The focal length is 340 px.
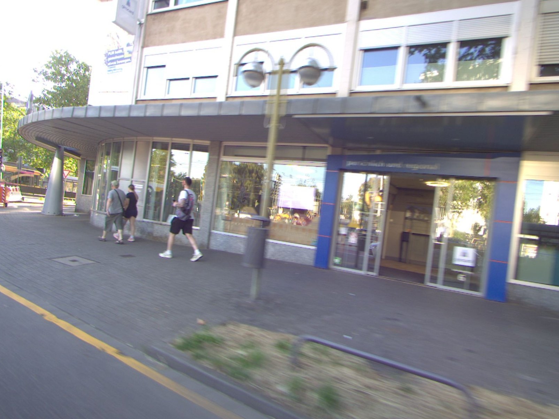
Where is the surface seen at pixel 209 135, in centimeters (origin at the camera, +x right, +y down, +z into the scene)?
(-188, -191, 942)

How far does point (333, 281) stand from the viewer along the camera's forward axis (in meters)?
7.19

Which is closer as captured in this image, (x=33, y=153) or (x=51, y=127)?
(x=51, y=127)

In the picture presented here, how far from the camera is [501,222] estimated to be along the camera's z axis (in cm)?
670

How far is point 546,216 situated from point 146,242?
10.0 meters

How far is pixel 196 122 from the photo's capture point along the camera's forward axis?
820 cm

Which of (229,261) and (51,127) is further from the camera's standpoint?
(51,127)

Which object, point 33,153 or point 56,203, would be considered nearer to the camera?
point 56,203

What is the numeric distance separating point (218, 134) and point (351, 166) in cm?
352

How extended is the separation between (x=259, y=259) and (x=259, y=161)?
4.78 metres

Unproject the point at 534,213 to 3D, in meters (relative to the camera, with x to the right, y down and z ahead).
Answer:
(5.26, 0.07, 6.93)

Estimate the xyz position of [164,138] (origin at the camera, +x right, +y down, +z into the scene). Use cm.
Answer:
(-345, -206, 1057)

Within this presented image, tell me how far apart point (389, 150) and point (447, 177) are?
1427 millimetres

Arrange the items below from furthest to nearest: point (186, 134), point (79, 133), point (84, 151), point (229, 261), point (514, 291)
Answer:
point (84, 151), point (79, 133), point (186, 134), point (229, 261), point (514, 291)

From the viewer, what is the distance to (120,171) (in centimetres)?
1154

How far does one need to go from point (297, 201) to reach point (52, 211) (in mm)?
13071

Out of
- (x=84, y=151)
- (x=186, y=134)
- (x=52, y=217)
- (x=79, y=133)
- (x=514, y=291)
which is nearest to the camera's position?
(x=514, y=291)

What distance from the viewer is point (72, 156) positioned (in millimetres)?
18251

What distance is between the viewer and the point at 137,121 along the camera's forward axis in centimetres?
892

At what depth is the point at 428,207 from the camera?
1249 centimetres

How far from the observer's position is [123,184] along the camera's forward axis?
11.5 m

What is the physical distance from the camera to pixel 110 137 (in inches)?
461

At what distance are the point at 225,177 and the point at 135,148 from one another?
10.3 ft
